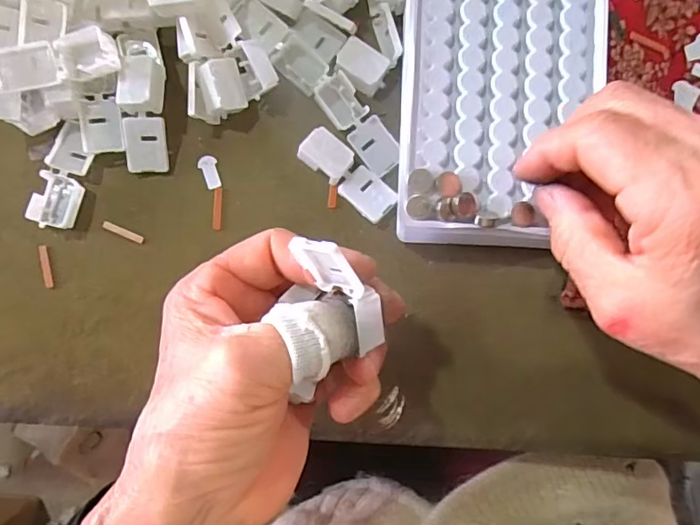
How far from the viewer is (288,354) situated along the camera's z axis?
167 millimetres

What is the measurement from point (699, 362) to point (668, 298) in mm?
26

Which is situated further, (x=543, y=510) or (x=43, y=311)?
(x=543, y=510)

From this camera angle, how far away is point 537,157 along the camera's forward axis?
196mm

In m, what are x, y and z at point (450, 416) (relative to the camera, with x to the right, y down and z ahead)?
(0.051, 0.078, 0.261)

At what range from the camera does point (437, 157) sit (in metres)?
0.24

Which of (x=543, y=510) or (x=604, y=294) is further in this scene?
(x=543, y=510)

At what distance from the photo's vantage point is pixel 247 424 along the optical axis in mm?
163

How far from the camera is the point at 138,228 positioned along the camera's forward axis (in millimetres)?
266

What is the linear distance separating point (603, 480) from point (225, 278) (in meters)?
0.28

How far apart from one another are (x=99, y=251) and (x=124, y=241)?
14mm

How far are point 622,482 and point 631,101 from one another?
261mm

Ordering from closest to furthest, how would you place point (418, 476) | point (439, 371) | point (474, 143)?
point (474, 143) < point (439, 371) < point (418, 476)

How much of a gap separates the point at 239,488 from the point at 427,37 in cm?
20.8

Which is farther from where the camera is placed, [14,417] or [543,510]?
[543,510]

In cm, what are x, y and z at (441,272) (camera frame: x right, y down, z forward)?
(4.7, 0.5, 26.7)

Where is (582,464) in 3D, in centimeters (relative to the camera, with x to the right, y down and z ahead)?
(14.5, 12.7, 32.5)

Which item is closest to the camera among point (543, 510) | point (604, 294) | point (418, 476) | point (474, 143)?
point (604, 294)

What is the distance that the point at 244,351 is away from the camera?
164 millimetres

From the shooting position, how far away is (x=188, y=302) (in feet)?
0.62

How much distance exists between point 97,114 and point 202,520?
200 millimetres

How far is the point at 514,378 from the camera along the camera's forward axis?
26.3 cm

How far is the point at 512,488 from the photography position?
30.6 centimetres
